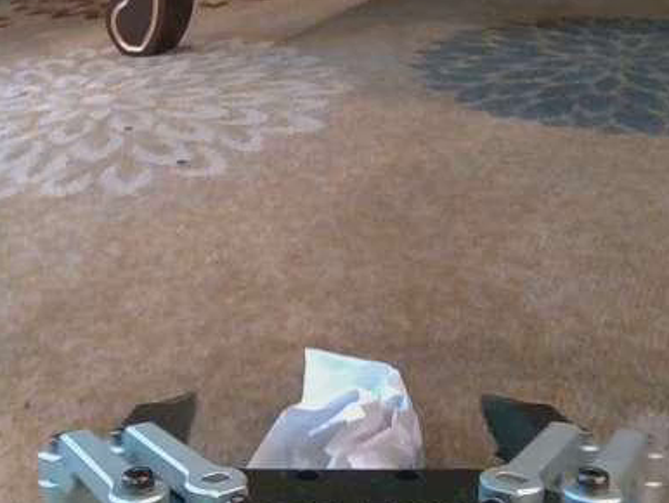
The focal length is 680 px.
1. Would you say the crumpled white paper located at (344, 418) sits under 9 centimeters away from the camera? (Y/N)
N
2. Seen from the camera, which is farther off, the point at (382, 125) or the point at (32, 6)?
the point at (32, 6)
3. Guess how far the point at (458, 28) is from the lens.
around 75.7 centimeters
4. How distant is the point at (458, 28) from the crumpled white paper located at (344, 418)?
around 65.1 centimeters
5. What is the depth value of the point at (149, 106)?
around 57.3 centimeters
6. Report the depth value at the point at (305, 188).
around 42.0 centimeters
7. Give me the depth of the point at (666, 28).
around 71.4 centimeters
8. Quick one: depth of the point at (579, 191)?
around 40.0 centimeters
